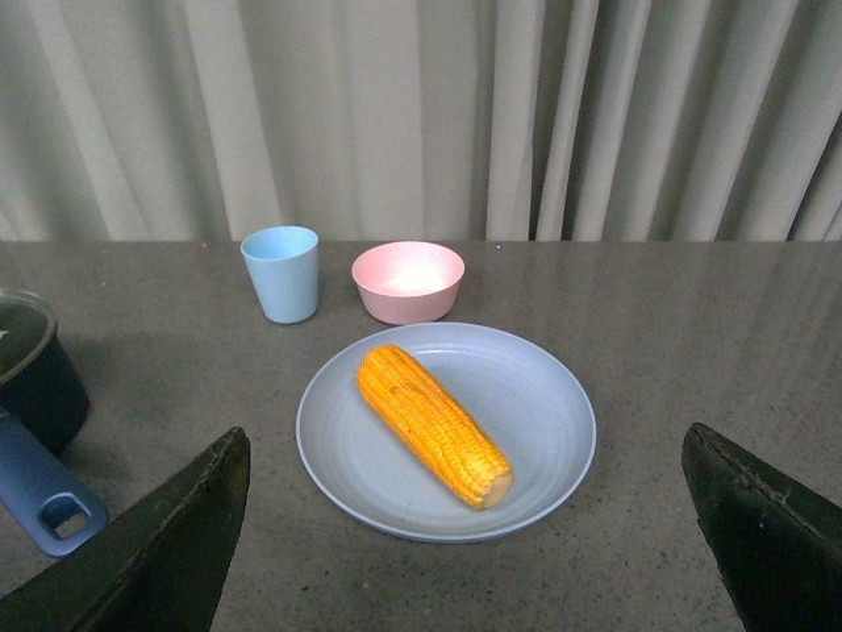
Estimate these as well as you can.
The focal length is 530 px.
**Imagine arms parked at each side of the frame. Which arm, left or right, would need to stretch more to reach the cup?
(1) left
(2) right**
(2) right

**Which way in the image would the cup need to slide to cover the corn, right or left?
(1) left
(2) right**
(2) right

